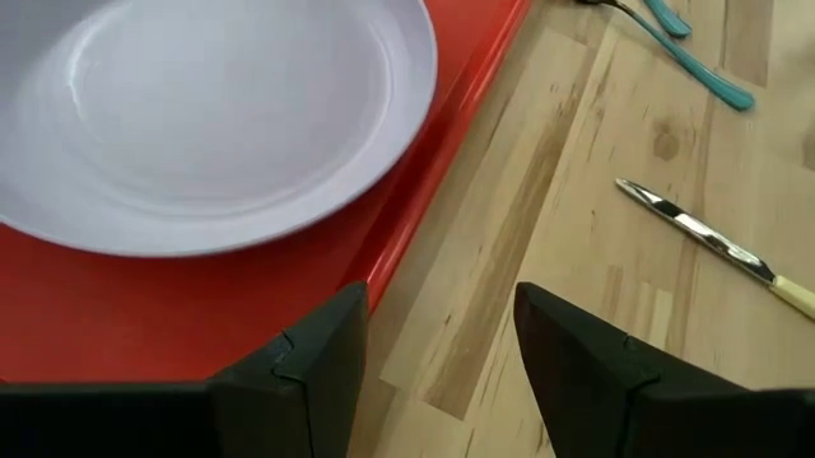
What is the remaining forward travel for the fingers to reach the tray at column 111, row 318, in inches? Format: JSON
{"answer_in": 2.5}

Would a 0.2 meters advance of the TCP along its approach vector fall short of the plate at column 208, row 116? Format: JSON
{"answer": false}

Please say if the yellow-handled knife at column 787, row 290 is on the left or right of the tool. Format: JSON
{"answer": "right"}

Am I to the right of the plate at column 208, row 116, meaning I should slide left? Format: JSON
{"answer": true}

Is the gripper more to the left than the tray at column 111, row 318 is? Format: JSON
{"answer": false}

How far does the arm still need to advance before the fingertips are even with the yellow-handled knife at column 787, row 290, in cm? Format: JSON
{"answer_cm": 11.7}

